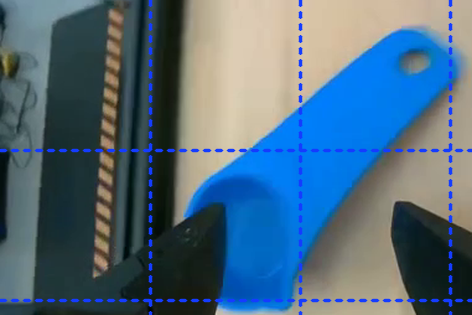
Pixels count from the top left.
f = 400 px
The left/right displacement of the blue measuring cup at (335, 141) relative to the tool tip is 9mm to the right.
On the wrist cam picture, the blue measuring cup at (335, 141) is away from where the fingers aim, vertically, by 14mm up.
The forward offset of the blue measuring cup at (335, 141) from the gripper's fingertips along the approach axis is 31mm.
